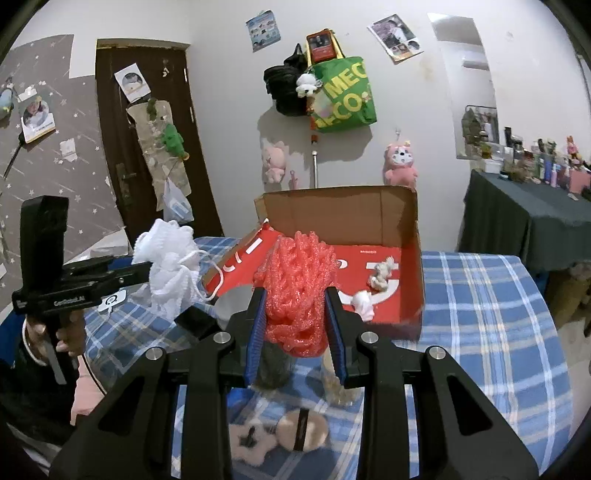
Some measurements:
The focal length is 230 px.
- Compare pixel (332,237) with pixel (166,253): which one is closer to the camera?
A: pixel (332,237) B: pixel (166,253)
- B
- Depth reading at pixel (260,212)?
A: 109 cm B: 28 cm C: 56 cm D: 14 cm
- C
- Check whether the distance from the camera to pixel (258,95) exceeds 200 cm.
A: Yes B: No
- B
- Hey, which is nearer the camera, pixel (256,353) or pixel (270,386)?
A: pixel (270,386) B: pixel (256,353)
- B
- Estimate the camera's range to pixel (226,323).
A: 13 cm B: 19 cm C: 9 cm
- B
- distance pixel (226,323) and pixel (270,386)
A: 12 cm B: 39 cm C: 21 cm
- A
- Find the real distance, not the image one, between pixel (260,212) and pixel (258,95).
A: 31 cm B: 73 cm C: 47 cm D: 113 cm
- D
